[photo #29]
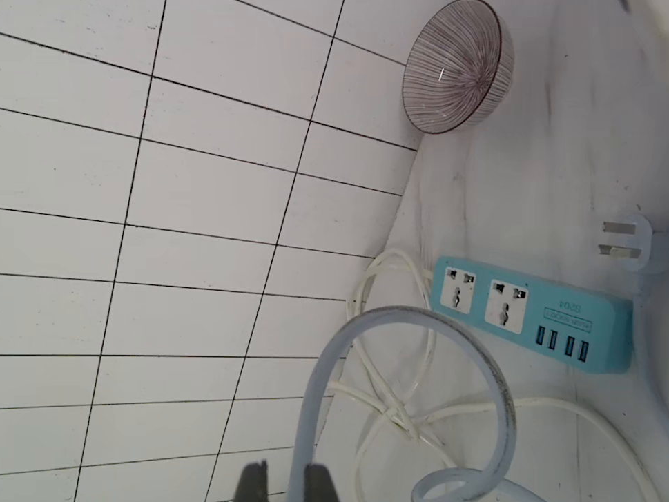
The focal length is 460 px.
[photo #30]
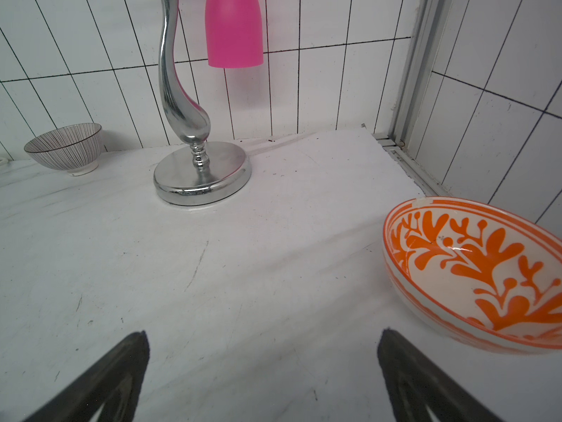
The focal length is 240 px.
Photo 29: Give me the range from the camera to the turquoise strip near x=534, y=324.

360 millimetres

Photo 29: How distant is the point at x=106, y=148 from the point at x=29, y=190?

71 millimetres

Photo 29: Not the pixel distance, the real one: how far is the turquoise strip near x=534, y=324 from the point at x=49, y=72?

406 millimetres

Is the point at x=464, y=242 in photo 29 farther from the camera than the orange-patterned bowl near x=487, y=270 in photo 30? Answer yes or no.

yes

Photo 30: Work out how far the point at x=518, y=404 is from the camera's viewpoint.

159 millimetres

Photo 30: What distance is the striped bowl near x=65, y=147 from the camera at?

329 millimetres

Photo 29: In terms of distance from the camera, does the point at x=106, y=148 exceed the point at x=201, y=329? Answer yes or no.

no

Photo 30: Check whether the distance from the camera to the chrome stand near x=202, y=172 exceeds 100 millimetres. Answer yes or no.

yes

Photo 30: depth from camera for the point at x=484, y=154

320 millimetres

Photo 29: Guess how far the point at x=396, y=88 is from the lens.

494 millimetres

